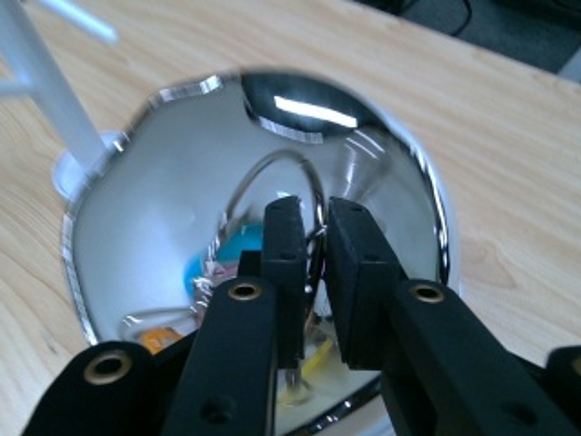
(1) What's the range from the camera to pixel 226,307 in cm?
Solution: roughly 6.8 cm
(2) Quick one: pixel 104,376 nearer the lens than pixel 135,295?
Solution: yep
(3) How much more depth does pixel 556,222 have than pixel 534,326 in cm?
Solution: roughly 3.0 cm
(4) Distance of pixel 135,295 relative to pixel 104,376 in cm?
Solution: roughly 10.4 cm
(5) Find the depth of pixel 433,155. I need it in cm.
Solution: roughly 25.7 cm
